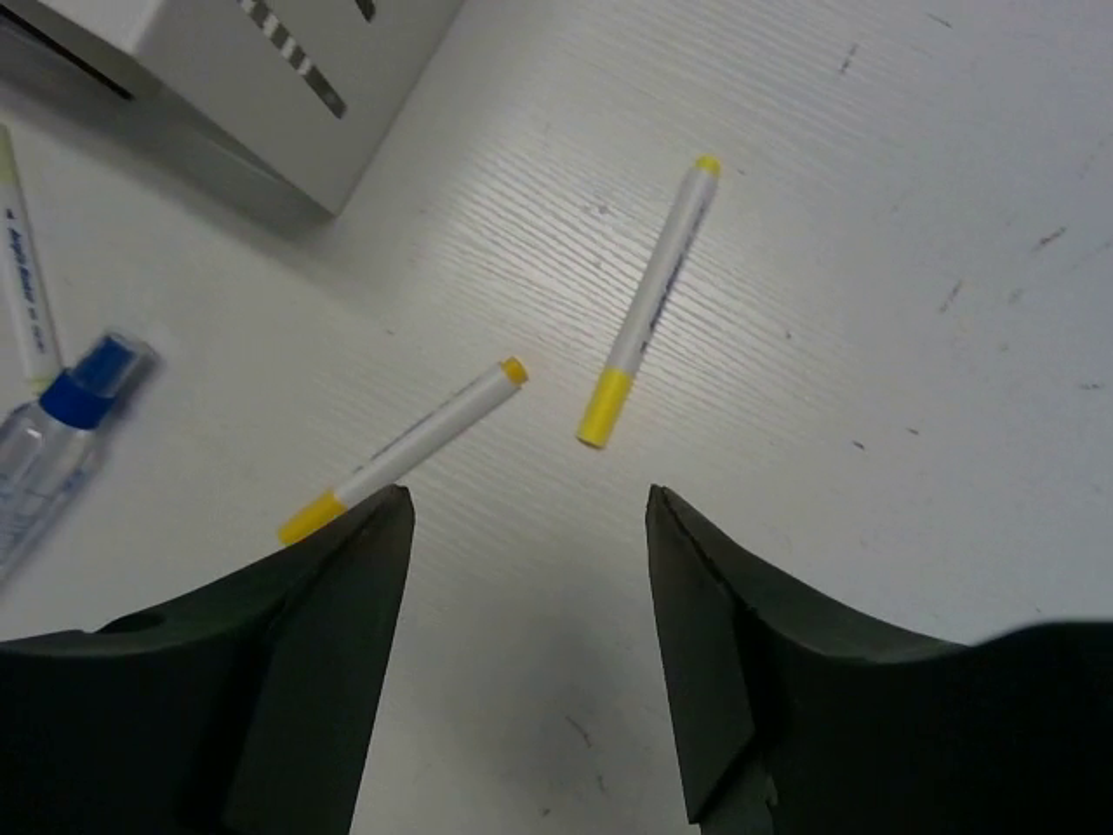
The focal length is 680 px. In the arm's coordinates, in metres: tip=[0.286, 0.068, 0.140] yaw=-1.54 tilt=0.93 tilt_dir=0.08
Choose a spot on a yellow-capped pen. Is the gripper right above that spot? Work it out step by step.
Yellow-capped pen: at (698, 190)
Spot straight below the gripper: (564, 480)
Error right in the picture ≈ 0.054 m
Error up in the picture ≈ 0.115 m
Picture right, in the arm's axes = (cos(yaw), sin(yaw)) = (cos(-1.54), sin(-1.54)) = (0.031, -1.000)
Picture up, in the arm's axes = (-sin(yaw), cos(yaw)) = (1.000, 0.031)
Move = error right × picture right + error up × picture up = 0.054 × (0.031, -1.000) + 0.115 × (1.000, 0.031) = (0.117, -0.050) m
Target = tip + move = (0.286, 0.068) + (0.117, -0.050) = (0.403, 0.018) m
Length of the move = √(0.117² + (-0.050)²) = 0.127 m
Lined up (within 0.02 m)? 0.127 ≥ 0.02, so no
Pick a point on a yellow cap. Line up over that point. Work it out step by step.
Yellow cap: at (616, 383)
Spot straight below the gripper: (564, 480)
Error right in the picture ≈ 0.021 m
Error up in the picture ≈ 0.039 m
Picture right, in the arm's axes = (cos(yaw), sin(yaw)) = (cos(-1.54), sin(-1.54)) = (0.031, -1.000)
Picture up, in the arm's axes = (-sin(yaw), cos(yaw)) = (1.000, 0.031)
Move = error right × picture right + error up × picture up = 0.021 × (0.031, -1.000) + 0.039 × (1.000, 0.031) = (0.040, -0.020) m
Target = tip + move = (0.286, 0.068) + (0.040, -0.020) = (0.326, 0.048) m
Length of the move = √(0.040² + (-0.020)²) = 0.045 m
Lined up before moving (within 0.02 m)? 0.045 ≥ 0.02, so no
